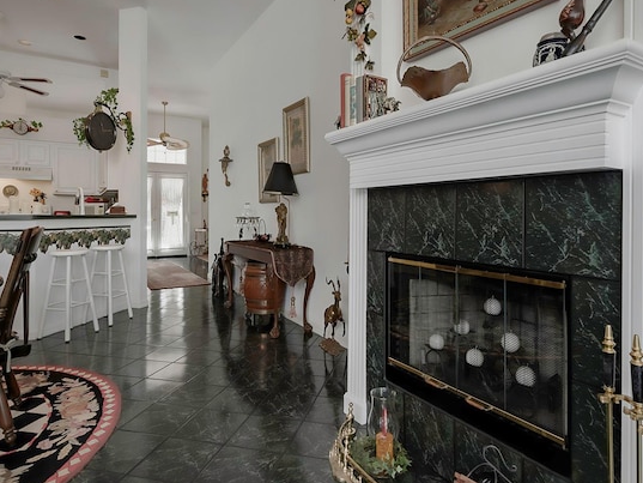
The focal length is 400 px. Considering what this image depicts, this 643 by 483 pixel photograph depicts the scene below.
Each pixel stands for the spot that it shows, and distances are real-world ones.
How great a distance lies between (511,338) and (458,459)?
21.8 inches

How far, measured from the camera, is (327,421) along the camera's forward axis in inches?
87.9

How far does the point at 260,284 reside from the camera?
396 centimetres

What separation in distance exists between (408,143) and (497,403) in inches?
44.4

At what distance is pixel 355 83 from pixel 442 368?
150 centimetres

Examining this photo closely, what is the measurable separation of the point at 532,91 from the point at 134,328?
13.6 feet

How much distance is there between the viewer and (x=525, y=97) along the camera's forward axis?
49.1 inches

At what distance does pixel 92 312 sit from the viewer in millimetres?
3956

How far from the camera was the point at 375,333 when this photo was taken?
217 centimetres

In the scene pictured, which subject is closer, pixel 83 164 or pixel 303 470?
pixel 303 470

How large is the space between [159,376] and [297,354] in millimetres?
1072

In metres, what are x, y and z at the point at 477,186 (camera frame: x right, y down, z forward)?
(0.60, -0.21, 1.56)

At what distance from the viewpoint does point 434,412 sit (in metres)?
1.77

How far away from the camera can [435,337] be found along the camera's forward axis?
188cm

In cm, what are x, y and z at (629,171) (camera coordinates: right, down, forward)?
(87, -20, 114)

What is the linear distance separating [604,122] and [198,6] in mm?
5215

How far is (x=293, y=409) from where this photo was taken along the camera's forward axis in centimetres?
238

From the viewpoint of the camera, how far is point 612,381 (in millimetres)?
1042

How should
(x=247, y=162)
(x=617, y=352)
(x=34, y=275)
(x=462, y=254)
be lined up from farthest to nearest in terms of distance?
1. (x=247, y=162)
2. (x=34, y=275)
3. (x=462, y=254)
4. (x=617, y=352)

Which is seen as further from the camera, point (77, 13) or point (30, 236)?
point (77, 13)

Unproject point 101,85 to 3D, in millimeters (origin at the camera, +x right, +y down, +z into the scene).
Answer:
(-4068, -2871, 7592)

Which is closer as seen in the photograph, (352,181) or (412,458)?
(412,458)

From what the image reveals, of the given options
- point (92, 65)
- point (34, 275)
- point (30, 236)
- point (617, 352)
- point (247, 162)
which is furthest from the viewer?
point (92, 65)
